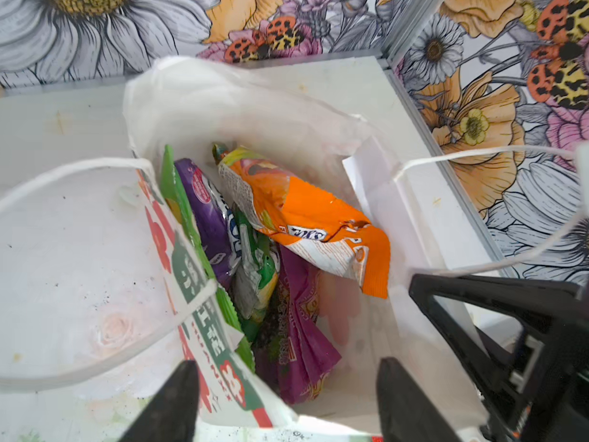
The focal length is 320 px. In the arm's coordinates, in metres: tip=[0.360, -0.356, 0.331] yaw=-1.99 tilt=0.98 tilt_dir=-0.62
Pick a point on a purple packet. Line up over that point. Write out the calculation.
Purple packet: at (214, 218)
Spot straight below the gripper: (239, 381)
Gap right in the picture ≈ -0.019 m
Gap up in the picture ≈ 0.109 m
Picture right, in the arm's axes = (cos(yaw), sin(yaw)) = (cos(-1.99), sin(-1.99)) = (-0.407, -0.913)
Picture up, in the arm's axes = (-sin(yaw), cos(yaw)) = (0.913, -0.407)
Move = gap right × picture right + gap up × picture up = -0.019 × (-0.407, -0.913) + 0.109 × (0.913, -0.407) = (0.107, -0.027) m
Target = tip + move = (0.360, -0.356) + (0.107, -0.027) = (0.467, -0.383) m
Distance to move = √(0.107² + (-0.027)²) = 0.110 m
Already lined up (within 0.02 m)? 0.110 ≥ 0.02, so no
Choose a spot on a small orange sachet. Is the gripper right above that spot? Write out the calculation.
Small orange sachet: at (293, 212)
Spot straight below the gripper: (239, 381)
Gap right in the picture ≈ 0.025 m
Gap up in the picture ≈ 0.088 m
Picture right, in the arm's axes = (cos(yaw), sin(yaw)) = (cos(-1.99), sin(-1.99)) = (-0.407, -0.913)
Picture up, in the arm's axes = (-sin(yaw), cos(yaw)) = (0.913, -0.407)
Move = gap right × picture right + gap up × picture up = 0.025 × (-0.407, -0.913) + 0.088 × (0.913, -0.407) = (0.070, -0.059) m
Target = tip + move = (0.360, -0.356) + (0.070, -0.059) = (0.430, -0.415) m
Distance to move = √(0.070² + (-0.059)²) = 0.092 m
Lined up (within 0.02 m)? 0.092 ≥ 0.02, so no
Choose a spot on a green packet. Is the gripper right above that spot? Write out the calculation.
Green packet: at (169, 182)
Spot straight below the gripper: (239, 381)
Gap right in the picture ≈ -0.053 m
Gap up in the picture ≈ 0.111 m
Picture right, in the arm's axes = (cos(yaw), sin(yaw)) = (cos(-1.99), sin(-1.99)) = (-0.407, -0.913)
Picture up, in the arm's axes = (-sin(yaw), cos(yaw)) = (0.913, -0.407)
Move = gap right × picture right + gap up × picture up = -0.053 × (-0.407, -0.913) + 0.111 × (0.913, -0.407) = (0.123, 0.003) m
Target = tip + move = (0.360, -0.356) + (0.123, 0.003) = (0.483, -0.353) m
Distance to move = √(0.123² + 0.003²) = 0.123 m
Lined up (within 0.02 m)? 0.123 ≥ 0.02, so no
